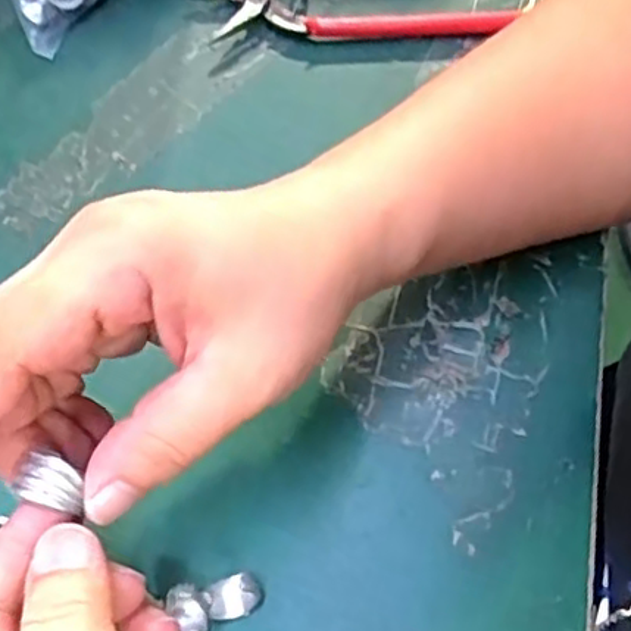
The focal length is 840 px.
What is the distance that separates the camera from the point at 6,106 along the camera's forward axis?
0.367 m

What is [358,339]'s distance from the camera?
0.311 m

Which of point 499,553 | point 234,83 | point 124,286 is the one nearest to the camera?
point 124,286

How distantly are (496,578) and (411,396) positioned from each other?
6.9cm

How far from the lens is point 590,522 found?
0.277 m

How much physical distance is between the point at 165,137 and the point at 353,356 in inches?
4.94

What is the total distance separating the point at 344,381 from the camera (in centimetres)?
30.4

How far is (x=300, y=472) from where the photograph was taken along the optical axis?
0.291 m

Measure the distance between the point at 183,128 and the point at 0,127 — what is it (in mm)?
77

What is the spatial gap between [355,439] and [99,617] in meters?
0.122

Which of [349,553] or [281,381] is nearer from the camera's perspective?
[281,381]

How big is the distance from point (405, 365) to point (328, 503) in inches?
2.27

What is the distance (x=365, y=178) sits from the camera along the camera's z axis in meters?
0.251

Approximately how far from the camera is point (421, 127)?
26.5 centimetres

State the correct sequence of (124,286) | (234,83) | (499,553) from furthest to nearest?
1. (234,83)
2. (499,553)
3. (124,286)

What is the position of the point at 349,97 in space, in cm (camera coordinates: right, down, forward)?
(1.5, -9.3, 36.4)

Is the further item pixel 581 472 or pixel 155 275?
pixel 581 472

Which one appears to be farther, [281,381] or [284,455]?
[284,455]

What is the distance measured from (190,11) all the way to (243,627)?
0.264 metres

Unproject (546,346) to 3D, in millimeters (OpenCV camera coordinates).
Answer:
(85, 12, 306)

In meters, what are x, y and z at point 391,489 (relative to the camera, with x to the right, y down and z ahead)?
(0.026, 0.060, 0.286)

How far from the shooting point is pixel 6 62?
37.7 cm

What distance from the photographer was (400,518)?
282 mm
